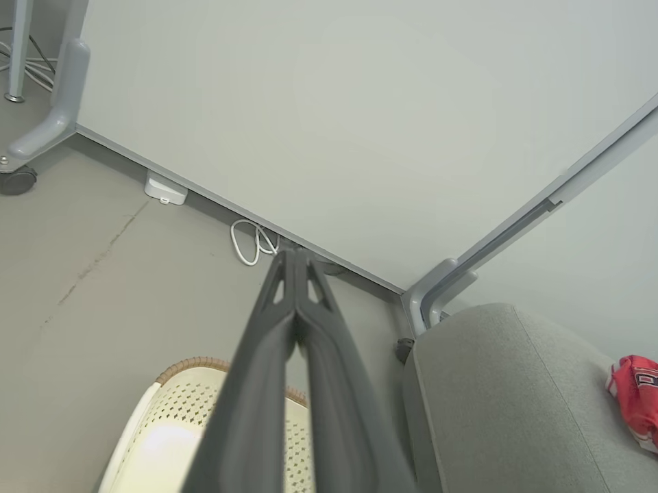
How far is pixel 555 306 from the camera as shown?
40.13 inches

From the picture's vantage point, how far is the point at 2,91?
67.5cm

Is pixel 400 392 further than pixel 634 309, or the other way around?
pixel 634 309

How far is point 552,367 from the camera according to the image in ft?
1.76

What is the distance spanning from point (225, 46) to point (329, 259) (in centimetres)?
55.8

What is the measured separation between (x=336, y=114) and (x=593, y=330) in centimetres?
105.9

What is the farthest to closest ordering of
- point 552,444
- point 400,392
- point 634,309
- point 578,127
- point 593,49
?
1. point 634,309
2. point 400,392
3. point 578,127
4. point 593,49
5. point 552,444

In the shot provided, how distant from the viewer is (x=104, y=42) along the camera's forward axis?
1.810ft

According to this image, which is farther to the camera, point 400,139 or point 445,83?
point 400,139

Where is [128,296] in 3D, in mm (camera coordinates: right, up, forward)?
(-347, -88, 555)

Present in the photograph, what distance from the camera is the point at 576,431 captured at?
45.7 cm

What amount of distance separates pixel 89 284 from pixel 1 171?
23.8cm

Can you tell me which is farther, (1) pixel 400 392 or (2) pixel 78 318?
(1) pixel 400 392

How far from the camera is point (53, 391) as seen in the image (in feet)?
1.35

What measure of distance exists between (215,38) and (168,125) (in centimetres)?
19.9

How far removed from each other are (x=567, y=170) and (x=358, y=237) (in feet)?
1.56

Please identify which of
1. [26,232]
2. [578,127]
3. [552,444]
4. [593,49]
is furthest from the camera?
[578,127]

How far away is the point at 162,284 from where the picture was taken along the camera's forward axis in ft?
2.00

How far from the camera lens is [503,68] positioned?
60.7cm

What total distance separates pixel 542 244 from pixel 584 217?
0.354 feet

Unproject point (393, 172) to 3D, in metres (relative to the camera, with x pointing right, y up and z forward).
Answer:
(0.139, 0.161, 0.736)

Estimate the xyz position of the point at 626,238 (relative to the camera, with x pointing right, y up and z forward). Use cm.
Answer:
(73.4, 2.0, 85.2)

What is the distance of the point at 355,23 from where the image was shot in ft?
1.82
